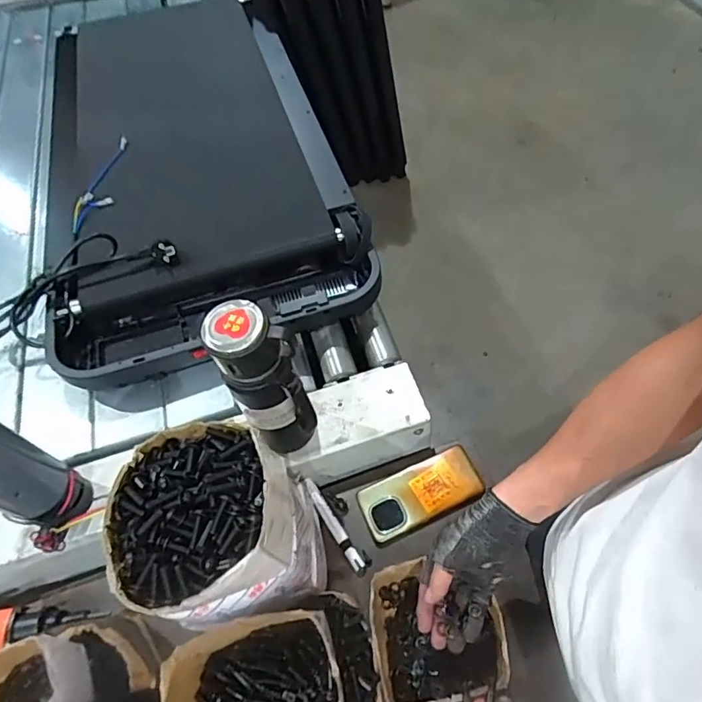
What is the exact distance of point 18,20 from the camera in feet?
4.607

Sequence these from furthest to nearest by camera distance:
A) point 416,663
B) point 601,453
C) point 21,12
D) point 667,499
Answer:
point 21,12 > point 416,663 > point 601,453 > point 667,499

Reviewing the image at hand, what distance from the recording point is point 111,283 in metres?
0.772

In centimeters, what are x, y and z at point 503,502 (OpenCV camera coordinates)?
(15.2, 15.0, 47.9)

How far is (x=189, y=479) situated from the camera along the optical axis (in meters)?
0.473

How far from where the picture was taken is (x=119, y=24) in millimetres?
1219

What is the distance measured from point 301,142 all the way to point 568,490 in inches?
28.95

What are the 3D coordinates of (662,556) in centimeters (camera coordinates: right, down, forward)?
(21.2, 14.0, 31.5)

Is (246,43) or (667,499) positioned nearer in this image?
(667,499)

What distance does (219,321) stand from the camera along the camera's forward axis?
499 millimetres

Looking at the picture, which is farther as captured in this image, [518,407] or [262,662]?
[518,407]

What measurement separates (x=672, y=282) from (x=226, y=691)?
72.58 inches

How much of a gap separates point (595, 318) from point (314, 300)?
130.2 centimetres

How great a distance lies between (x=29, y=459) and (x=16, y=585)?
0.774 feet

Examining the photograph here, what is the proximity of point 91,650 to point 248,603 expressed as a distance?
21.2 centimetres

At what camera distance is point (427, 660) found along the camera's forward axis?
1.827 ft

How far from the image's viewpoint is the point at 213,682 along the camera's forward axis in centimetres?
50.5

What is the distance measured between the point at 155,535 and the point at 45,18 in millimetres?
1505

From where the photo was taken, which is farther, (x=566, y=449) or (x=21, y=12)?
(x=21, y=12)

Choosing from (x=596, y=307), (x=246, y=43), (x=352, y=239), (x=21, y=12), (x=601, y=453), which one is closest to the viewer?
(x=601, y=453)

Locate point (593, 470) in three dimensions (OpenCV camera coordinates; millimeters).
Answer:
(228, 112, 444)

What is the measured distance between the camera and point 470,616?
0.505 metres

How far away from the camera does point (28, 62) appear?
1.341 meters
